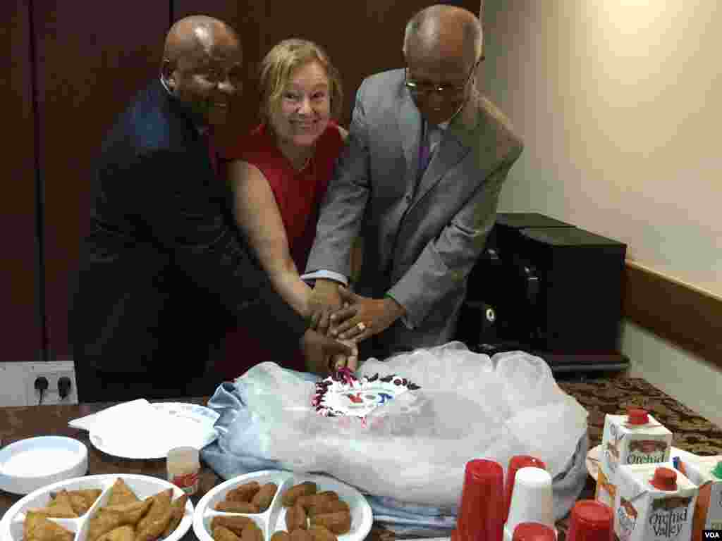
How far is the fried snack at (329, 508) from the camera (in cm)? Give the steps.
Edge pixels: (309, 508), (348, 506)
Real size ≈ 6.5 cm
Size in pixels = √((348 - 309)² + (508 - 506)²) = 39 px
Focal length ≈ 720 px
Depth = focal length · real size / size in pixels = 720 · 6.5 / 39 = 120.0 cm
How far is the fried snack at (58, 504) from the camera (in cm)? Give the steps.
Edge pixels: (38, 510), (75, 510)
Real size ≈ 5.9 cm
Size in pixels = 75 - 38 = 37 px
Depth = focal length · real size / size in pixels = 720 · 5.9 / 37 = 114.8 cm
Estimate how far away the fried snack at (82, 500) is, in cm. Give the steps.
Edge pixels: (68, 493), (101, 493)
Real size ≈ 5.4 cm
Size in pixels = 101 - 68 = 33 px
Depth = focal length · real size / size in pixels = 720 · 5.4 / 33 = 117.8 cm
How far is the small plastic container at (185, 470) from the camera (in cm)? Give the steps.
Edge pixels: (187, 446), (187, 494)
Real size ≈ 8.3 cm
Size in pixels = 494 - 446 = 48 px
Depth = focal length · real size / size in pixels = 720 · 8.3 / 48 = 124.5 cm
